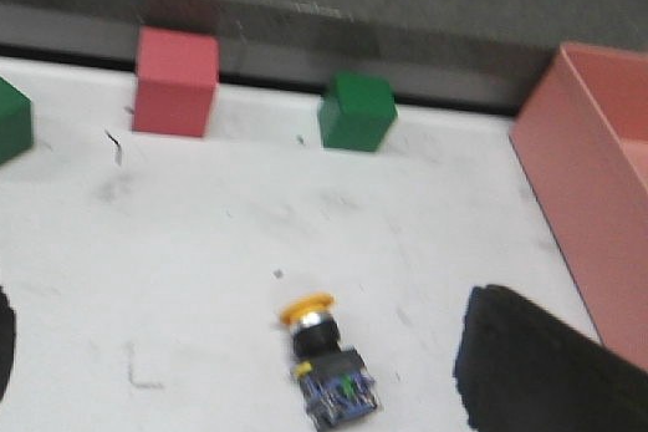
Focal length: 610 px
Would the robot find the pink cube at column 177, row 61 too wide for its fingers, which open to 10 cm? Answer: No
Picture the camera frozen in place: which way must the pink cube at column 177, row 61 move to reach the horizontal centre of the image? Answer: Right
